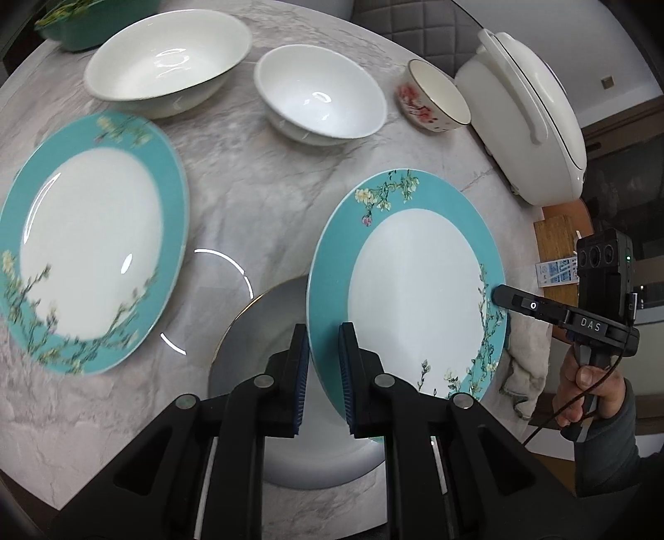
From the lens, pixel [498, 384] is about 32.0 centimeters away.
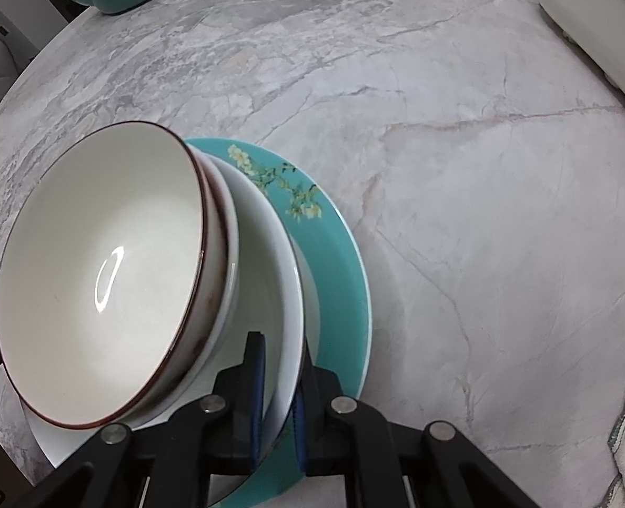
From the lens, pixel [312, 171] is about 21.3 centimeters away.
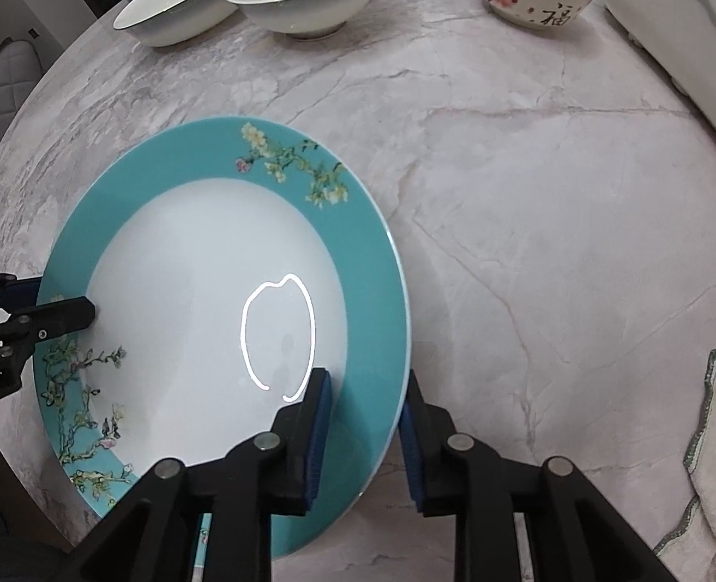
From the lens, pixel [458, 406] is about 14.4 centimeters away.
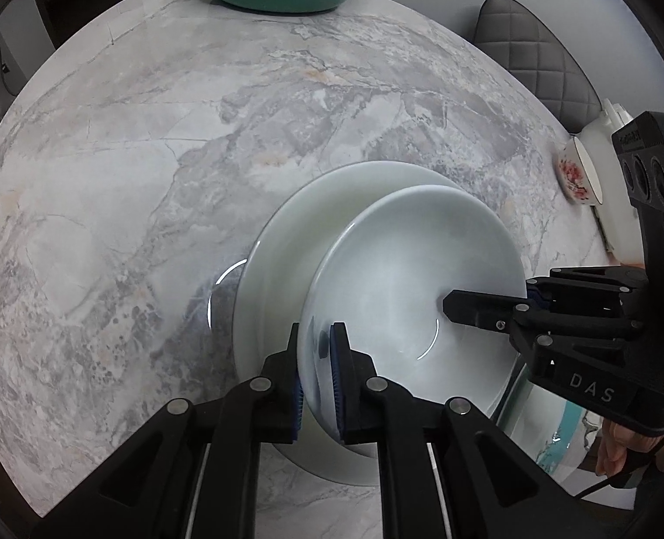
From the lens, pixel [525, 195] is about 28.1 centimeters away.
